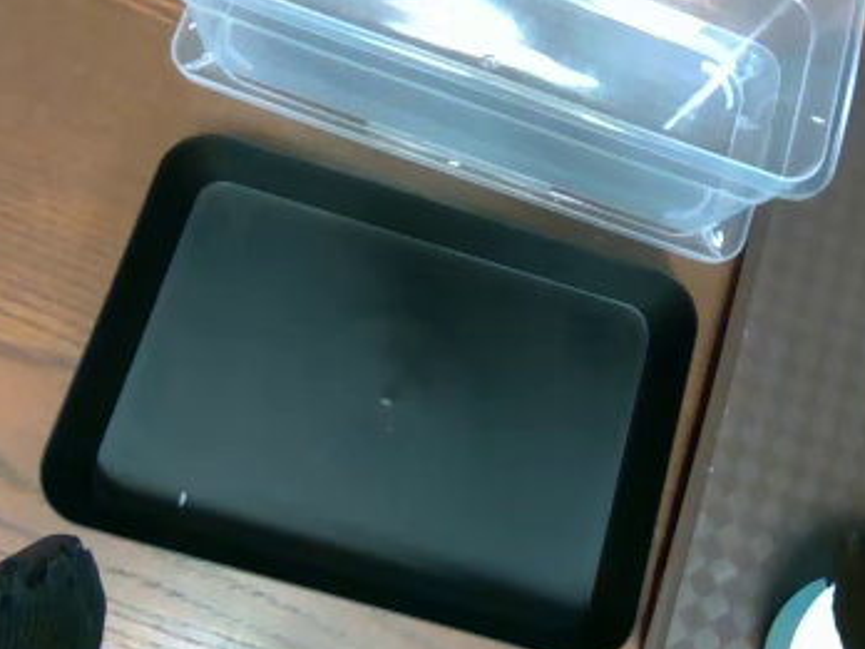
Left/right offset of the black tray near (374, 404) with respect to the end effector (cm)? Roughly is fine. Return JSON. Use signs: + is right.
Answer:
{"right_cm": -4}
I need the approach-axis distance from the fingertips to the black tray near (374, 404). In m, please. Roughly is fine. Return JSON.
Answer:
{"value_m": 0.26}
